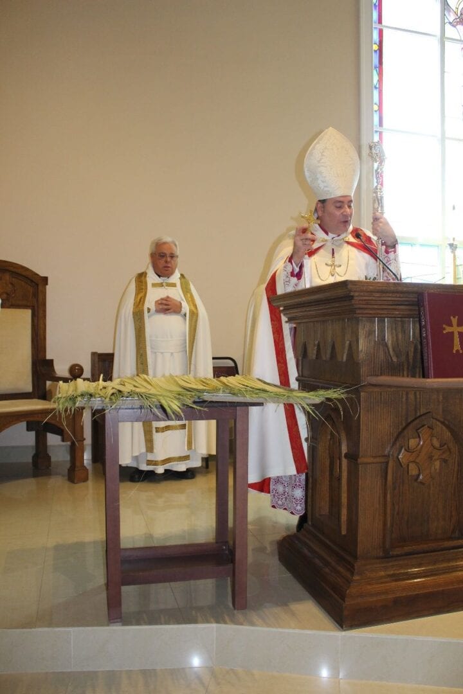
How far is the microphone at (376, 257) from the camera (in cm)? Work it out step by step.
Opposite edges: (355, 231), (399, 281)
Physical span across the line of sight ≈ 26.9 cm
Span in pixels = √((399 - 355)² + (281 - 231)²) = 67 px
Focal length ≈ 570 px
Distance = focal length · physical span / span in pixels = 570 · 26.9 / 67 = 228.9 cm
